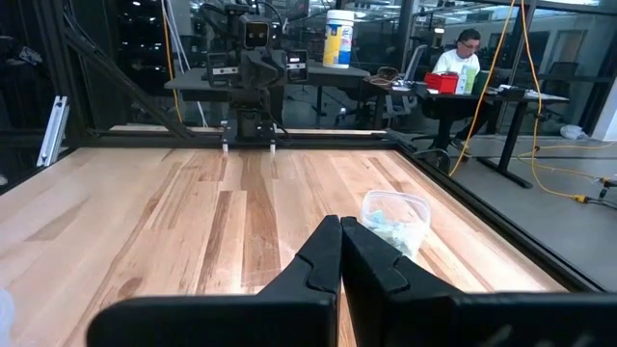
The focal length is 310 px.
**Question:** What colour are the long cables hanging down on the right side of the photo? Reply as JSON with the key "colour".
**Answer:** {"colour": "orange"}

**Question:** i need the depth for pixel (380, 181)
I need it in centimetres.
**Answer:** 61.1 centimetres

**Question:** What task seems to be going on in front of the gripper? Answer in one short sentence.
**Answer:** The gripper seems to be reaching towards a small clear plastic container, perhaps to pick it up.

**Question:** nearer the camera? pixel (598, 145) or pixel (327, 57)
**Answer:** Pixel (327, 57)

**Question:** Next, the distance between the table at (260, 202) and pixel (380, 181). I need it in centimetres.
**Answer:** 24.4 centimetres

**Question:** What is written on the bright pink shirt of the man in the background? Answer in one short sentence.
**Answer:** The man's shirt is white rather than bright pink, and no writing can be made out on it.

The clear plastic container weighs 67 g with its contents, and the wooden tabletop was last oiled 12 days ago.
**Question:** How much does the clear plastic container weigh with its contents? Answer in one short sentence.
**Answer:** The clear plastic container weighs 67 g with its contents.

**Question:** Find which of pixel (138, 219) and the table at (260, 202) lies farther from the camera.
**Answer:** The table at (260, 202)

